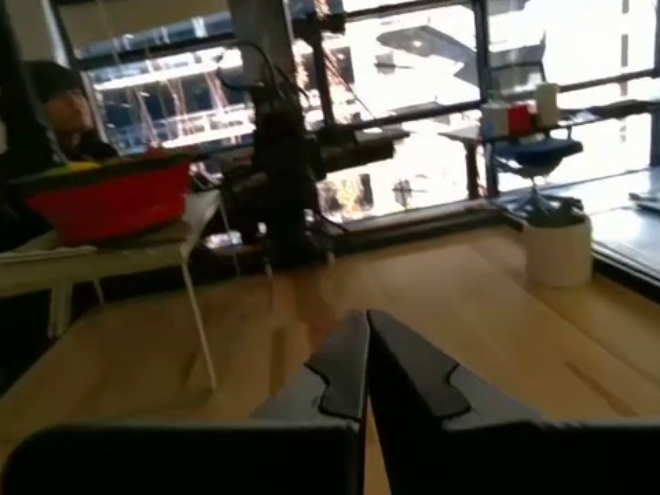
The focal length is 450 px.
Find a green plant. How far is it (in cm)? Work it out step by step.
Pixel: (550, 215)
Edges: (525, 218), (582, 210)
Apparent size = √((582 − 525)² + (218 − 210)²) = 58 px
Real size ≈ 6.9 cm
Distance = focal length × real size / apparent size = 450 × 6.9 / 58 = 53.5 cm
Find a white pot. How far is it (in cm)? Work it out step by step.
Pixel: (557, 246)
Edges: (556, 228), (562, 287)
Apparent size = √((562 − 556)² + (287 − 228)²) = 59 px
Real size ≈ 7.2 cm
Distance = focal length × real size / apparent size = 450 × 7.2 / 59 = 54.9 cm
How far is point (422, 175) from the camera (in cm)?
385.8
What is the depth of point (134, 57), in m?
3.477
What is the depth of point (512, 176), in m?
3.702
